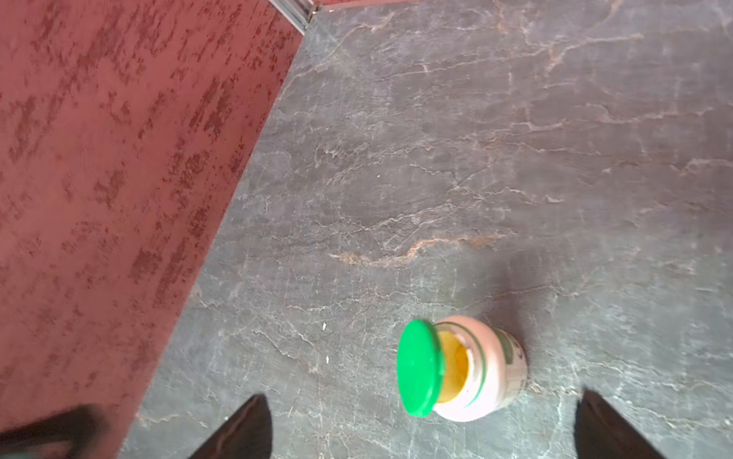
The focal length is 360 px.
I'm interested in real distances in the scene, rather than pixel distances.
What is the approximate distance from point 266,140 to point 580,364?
45.3 centimetres

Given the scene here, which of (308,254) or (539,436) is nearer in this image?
(539,436)

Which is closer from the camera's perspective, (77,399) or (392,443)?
(392,443)

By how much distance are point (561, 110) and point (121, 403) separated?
643 mm

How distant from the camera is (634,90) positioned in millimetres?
252

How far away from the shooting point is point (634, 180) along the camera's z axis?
23.7cm

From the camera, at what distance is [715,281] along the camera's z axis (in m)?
0.197

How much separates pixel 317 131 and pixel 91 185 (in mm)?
267

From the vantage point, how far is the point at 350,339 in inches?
13.73

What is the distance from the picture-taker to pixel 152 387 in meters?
0.504

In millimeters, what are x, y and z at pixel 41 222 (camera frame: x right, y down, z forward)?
(-349, -9, 455)

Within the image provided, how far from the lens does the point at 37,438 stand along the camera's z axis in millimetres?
164

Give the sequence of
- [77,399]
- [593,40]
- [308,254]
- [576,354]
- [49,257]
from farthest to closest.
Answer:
[77,399] → [49,257] → [308,254] → [593,40] → [576,354]

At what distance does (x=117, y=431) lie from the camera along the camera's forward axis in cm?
55.9

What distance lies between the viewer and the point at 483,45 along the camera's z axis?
350 mm

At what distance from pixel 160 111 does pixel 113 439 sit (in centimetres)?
41.1

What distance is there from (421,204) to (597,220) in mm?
152

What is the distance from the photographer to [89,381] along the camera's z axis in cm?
52.7

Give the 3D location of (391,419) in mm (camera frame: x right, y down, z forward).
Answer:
(23, 142, 302)

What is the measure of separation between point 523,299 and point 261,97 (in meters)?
0.504

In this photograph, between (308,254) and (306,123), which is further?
(306,123)

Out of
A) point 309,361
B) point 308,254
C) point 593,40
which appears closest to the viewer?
point 593,40

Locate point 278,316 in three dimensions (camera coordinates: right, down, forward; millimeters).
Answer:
(-89, 85, 412)
